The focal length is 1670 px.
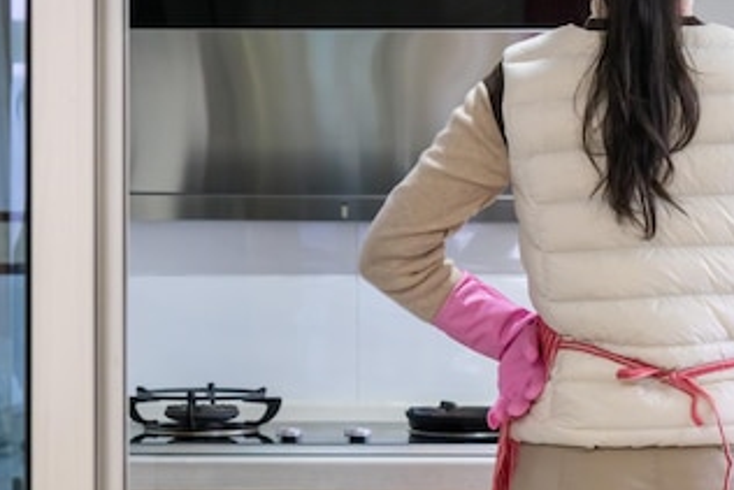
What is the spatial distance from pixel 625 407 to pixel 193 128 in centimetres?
148

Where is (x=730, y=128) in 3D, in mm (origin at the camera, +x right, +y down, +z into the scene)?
(366, -117, 1663)

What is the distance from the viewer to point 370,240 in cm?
185

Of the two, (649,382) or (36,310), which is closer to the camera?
(36,310)

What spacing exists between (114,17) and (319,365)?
1806 millimetres

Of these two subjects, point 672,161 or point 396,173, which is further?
point 396,173

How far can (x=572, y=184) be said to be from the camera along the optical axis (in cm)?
167

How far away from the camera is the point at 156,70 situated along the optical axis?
117 inches

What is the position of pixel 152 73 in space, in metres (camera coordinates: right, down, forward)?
(-0.38, -0.30, 2.98)

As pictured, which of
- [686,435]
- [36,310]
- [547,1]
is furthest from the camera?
[547,1]

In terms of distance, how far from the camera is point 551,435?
1692 mm

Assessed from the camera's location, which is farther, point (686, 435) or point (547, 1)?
point (547, 1)

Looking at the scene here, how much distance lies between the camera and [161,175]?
2.99 m

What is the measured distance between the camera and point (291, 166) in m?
2.98

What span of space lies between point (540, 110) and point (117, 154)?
20.1 inches

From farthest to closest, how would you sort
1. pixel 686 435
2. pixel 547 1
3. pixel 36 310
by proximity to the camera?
1. pixel 547 1
2. pixel 686 435
3. pixel 36 310

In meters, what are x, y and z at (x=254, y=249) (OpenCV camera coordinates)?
(-0.21, 0.01, 3.13)

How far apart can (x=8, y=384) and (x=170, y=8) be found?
5.32 feet

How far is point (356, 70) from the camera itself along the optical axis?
2935mm

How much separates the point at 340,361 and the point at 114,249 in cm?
178

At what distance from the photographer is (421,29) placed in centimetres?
289

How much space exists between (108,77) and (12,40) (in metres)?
0.08

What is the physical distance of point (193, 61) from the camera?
2960 millimetres
